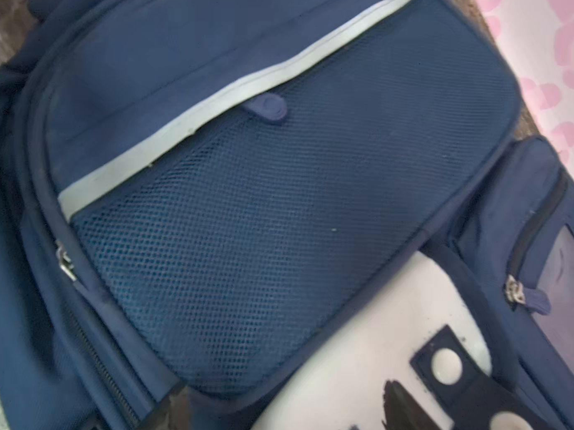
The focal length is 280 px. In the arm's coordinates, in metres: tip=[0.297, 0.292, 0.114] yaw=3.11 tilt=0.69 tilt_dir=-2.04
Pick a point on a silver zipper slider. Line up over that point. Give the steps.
Silver zipper slider: pixel (64, 261)
Spot straight below the gripper: (270, 364)
Offset right in the image ~ -0.077 m
Offset up in the image ~ 0.038 m
Image right, in the arm's axes = (cos(yaw), sin(yaw)) = (cos(3.11), sin(3.11)) = (-1.000, 0.032)
Image up, in the arm's axes = (-sin(yaw), cos(yaw)) = (-0.032, -1.000)
Move = offset right * image right + offset up * image up = -0.077 * (-1.000, 0.032) + 0.038 * (-0.032, -1.000) = (0.076, -0.040) m
Goal = tip + move = (0.297, 0.292) + (0.076, -0.040) = (0.373, 0.252) m
Distance to move = sqrt(0.076**2 + (-0.040)**2) = 0.086 m
Lined up before moving (within 0.02 m)? 0.086 >= 0.02, so no
